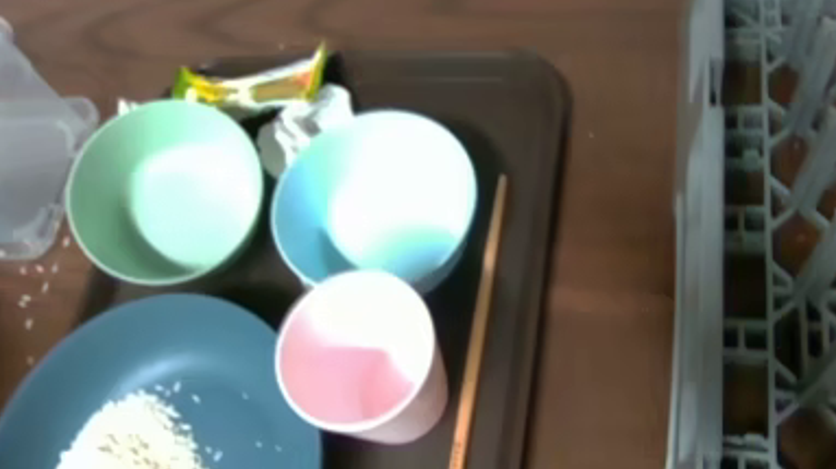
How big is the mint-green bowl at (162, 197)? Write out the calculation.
True span ≈ 11.9 cm
Edges: (71, 223), (259, 161)
Span in the image = sqrt((259 - 71)^2 + (223 - 161)^2) = 198 px
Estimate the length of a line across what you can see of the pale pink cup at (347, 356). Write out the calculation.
True span ≈ 7.9 cm
Edges: (278, 356), (439, 356)
Span in the image = 439 - 278 = 161 px
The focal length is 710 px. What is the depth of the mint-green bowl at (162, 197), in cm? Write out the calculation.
Depth = focal length * true span / span in the image = 710 * 11.9 / 198 = 42.7 cm
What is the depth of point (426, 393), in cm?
33.0
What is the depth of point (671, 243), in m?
0.403
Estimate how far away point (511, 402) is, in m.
0.383
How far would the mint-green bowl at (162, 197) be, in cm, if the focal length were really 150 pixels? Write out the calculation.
Depth = focal length * true span / span in the image = 150 * 11.9 / 198 = 9.0 cm
